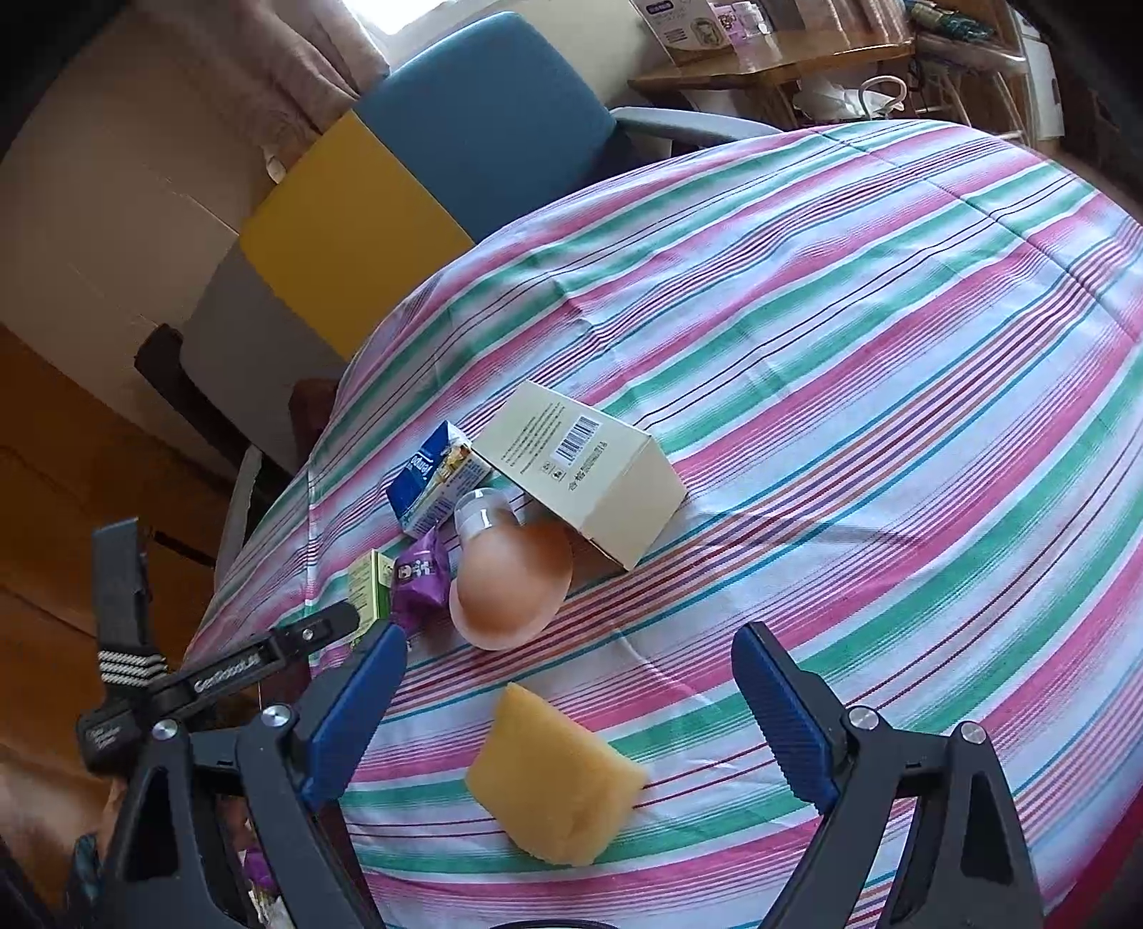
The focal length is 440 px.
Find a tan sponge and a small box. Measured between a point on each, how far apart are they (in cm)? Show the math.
Tan sponge: pixel (561, 792), depth: about 13.9 cm
Small box: pixel (601, 472), depth: about 18.0 cm
Offset across the image: about 12.2 cm
Depth offset = 18.0 - 13.9 = 4.1 cm
Straight-line distance = sqrt(offset across the image^2 + depth offset^2) = sqrt(12.2^2 + 4.1^2) = 12.9 cm
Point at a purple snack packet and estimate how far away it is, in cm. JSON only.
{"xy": [418, 594], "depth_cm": 23.7}
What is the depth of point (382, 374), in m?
0.39
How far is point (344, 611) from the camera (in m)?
0.22
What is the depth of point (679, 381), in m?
0.24
